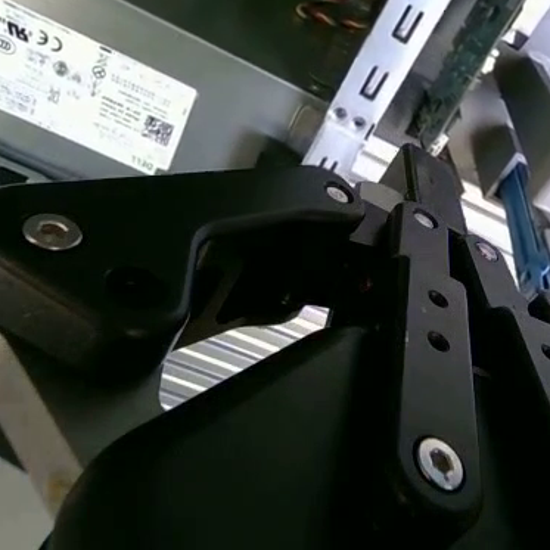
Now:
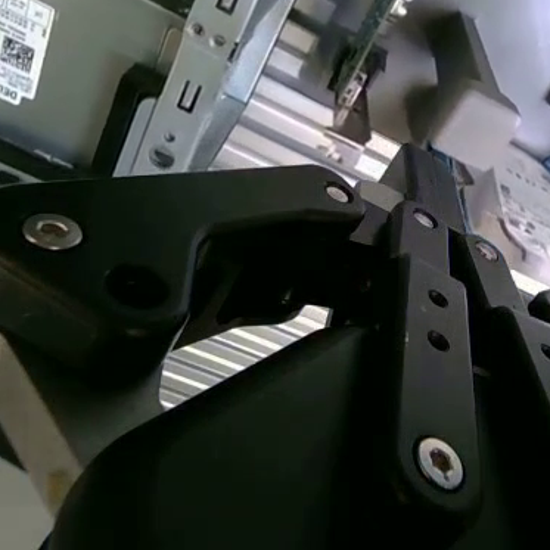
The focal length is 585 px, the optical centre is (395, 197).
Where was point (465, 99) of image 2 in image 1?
out of view
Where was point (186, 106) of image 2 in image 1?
hidden
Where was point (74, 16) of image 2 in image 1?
[212, 95]
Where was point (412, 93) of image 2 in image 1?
[477, 132]
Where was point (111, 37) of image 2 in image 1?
[247, 115]
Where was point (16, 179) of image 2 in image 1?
hidden
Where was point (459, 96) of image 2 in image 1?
out of view
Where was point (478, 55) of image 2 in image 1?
out of view
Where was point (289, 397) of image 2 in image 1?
on the gripper
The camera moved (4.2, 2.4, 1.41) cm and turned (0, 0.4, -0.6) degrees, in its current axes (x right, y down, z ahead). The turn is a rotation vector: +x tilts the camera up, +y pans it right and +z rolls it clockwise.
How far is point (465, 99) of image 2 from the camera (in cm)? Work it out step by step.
Same point in image 1: out of view, so can't triangulate
Depth by eye ≈ 22.2 cm
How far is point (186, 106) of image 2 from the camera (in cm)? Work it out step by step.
Same point in image 1: hidden, so can't triangulate
Depth by eye ≈ 19.5 cm
